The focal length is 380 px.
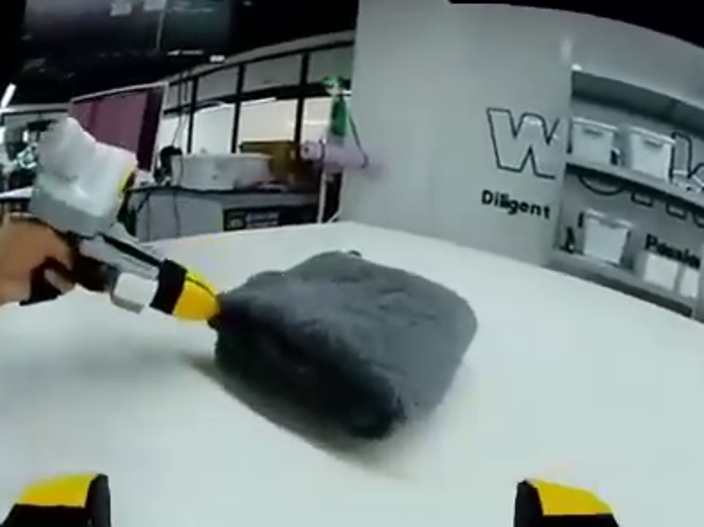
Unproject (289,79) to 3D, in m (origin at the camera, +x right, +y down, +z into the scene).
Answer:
(-0.656, -2.130, 3.904)

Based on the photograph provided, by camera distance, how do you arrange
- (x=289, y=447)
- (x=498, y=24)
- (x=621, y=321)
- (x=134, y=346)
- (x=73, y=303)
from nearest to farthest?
(x=289, y=447) < (x=134, y=346) < (x=73, y=303) < (x=621, y=321) < (x=498, y=24)

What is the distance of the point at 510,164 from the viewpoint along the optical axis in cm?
252.7

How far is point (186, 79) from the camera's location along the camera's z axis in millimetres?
4822

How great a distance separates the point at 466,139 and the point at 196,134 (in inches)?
152.02

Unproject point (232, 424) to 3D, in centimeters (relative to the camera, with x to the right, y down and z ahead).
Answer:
(-8.0, 10.9, 22.8)

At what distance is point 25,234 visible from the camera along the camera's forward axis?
0.192m

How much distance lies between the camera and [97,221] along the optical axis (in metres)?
0.216

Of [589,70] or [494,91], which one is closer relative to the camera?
[589,70]

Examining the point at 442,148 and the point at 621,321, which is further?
the point at 442,148

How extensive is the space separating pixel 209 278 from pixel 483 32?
288.9 cm

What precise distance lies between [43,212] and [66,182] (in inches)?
1.09

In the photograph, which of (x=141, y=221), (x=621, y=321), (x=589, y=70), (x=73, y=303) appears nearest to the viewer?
(x=73, y=303)

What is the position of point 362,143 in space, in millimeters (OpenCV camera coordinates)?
(100, -983, 2968)

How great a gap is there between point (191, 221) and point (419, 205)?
66.68 inches

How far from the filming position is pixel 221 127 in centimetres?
457.0

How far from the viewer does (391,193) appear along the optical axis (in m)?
2.958

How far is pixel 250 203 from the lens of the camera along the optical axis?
244.5 cm

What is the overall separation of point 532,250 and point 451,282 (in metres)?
2.157

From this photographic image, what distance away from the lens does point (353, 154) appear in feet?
8.415

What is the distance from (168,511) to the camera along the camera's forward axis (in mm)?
145

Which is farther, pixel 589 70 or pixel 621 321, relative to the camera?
pixel 589 70

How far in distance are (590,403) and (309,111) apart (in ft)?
13.110
